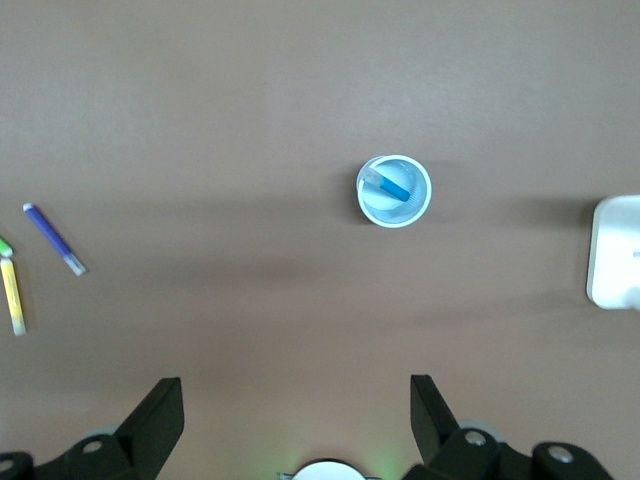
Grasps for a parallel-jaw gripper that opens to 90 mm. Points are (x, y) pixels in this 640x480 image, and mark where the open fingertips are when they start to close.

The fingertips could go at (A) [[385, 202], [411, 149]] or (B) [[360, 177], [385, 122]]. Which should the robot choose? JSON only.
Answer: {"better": "A", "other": "finger_hits_object"}

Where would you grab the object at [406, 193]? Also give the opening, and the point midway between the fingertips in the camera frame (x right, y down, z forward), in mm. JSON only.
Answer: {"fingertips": [[379, 201], [424, 159]], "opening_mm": 77, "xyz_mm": [102, -78, 498]}

